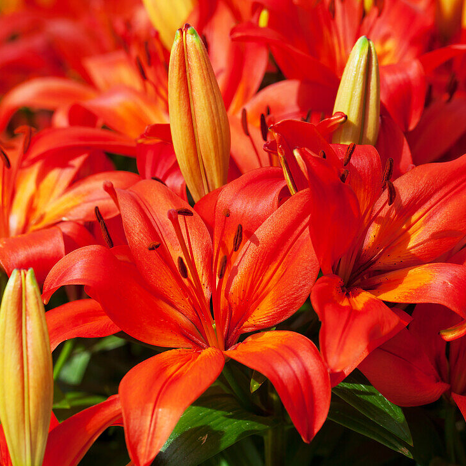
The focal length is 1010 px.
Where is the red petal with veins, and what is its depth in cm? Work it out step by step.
Location: (122, 297)
Endpoints: (62, 259), (196, 344)
Size in the image = √((196 − 62)² + (344 − 259)²) = 159 px
Physical size ≈ 7.1 cm
Depth = focal length × physical size / size in the image = 1010 × 7.1 / 159 = 45.1 cm
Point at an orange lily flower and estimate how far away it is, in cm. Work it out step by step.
Location: (201, 299)
Endpoints: (119, 395), (306, 194)
Size in the image = √((306 − 119)² + (395 − 194)²) = 275 px
Physical size ≈ 12.5 cm
Depth = focal length × physical size / size in the image = 1010 × 12.5 / 275 = 45.9 cm
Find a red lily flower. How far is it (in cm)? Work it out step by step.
Location: (384, 239)
Endpoints: (372, 147), (388, 335)
Size in the image = √((388 − 372)² + (335 − 147)²) = 189 px
Physical size ≈ 8.7 cm
Depth = focal length × physical size / size in the image = 1010 × 8.7 / 189 = 46.5 cm
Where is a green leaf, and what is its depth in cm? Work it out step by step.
Location: (210, 430)
Endpoints: (154, 463), (273, 418)
Size in the image = √((273 − 154)² + (463 − 418)²) = 127 px
Physical size ≈ 5.9 cm
Depth = focal length × physical size / size in the image = 1010 × 5.9 / 127 = 46.9 cm
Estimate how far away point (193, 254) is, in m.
0.480
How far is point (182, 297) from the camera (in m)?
0.477
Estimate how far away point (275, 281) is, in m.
0.461
